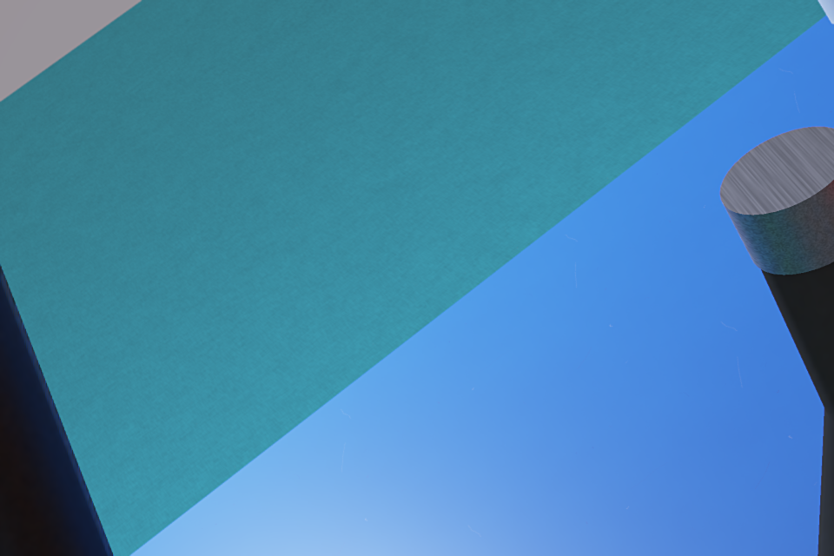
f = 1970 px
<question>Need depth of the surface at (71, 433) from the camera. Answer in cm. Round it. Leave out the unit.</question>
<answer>325</answer>
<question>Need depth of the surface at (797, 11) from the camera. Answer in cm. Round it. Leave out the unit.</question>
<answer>315</answer>
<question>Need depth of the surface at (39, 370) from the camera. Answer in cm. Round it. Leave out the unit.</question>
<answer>48</answer>
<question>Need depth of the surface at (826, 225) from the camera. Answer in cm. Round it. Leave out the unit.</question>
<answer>41</answer>
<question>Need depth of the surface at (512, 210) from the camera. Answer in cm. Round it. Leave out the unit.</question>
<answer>310</answer>
